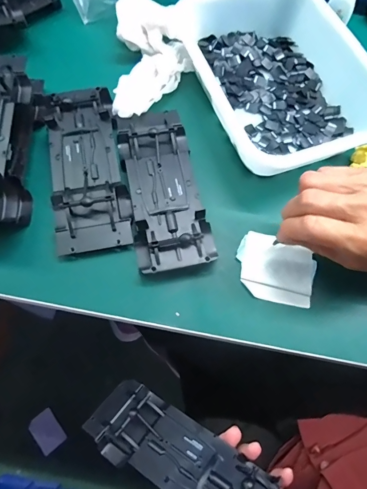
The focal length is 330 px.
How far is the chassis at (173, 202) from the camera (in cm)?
34.6
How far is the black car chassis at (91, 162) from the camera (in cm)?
35.2
